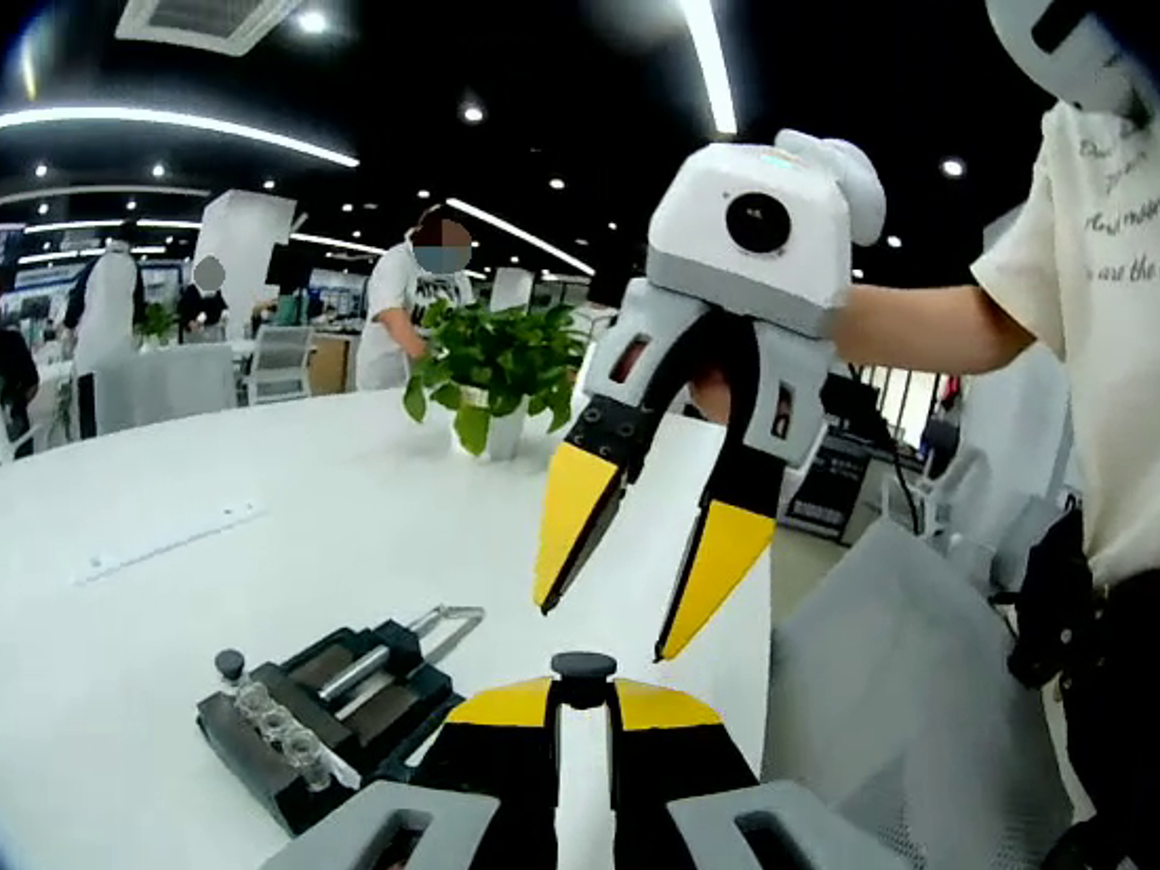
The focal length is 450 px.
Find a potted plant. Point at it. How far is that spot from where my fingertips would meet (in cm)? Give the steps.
Where the fingertips would meet: at (585, 700), depth ≈ 11.6 cm
Potted plant: at (504, 367), depth ≈ 74.6 cm
Forward = object depth − fingertip depth = 74.6 − 11.6 = 63.0 cm
Right of the fingertips ≈ -12.2 cm
Down from the fingertips ≈ -27.3 cm
Distance = √(forward² + right² + down²) = √(63.0² + (-12.2)² + (-27.3)²) = 69.7 cm
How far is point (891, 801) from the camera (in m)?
0.151
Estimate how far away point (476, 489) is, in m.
0.672
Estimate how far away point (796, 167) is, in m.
0.103
